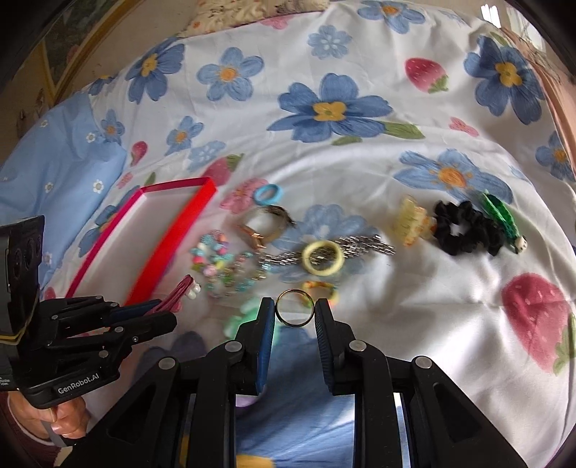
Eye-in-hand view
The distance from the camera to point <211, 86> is 0.459 metres.
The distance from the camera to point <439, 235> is 0.177 metres.
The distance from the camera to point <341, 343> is 0.083 metres.
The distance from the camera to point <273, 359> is 0.143 metres.
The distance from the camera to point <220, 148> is 0.473 metres.
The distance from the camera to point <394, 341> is 0.117 metres.
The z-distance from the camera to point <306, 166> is 0.318 metres.
